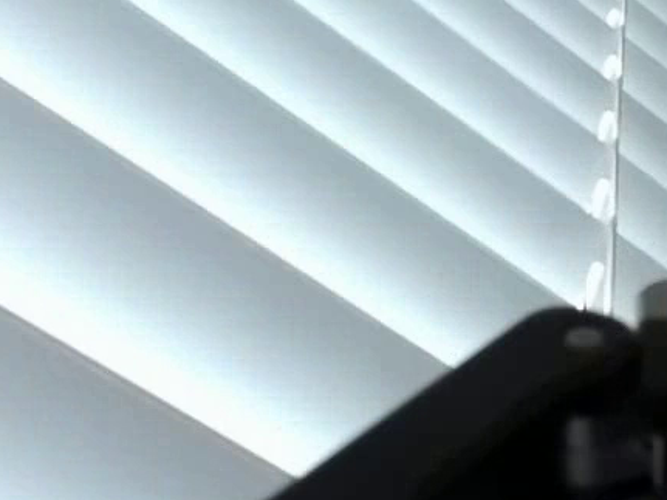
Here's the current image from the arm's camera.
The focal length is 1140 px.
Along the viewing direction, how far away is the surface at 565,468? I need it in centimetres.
about 11.8 centimetres
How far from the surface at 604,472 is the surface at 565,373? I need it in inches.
about 0.6 inches
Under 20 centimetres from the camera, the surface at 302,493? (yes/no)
yes
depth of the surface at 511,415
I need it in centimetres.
about 10.7 centimetres
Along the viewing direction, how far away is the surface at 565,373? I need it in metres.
about 0.112 metres
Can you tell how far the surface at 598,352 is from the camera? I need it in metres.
about 0.115 metres
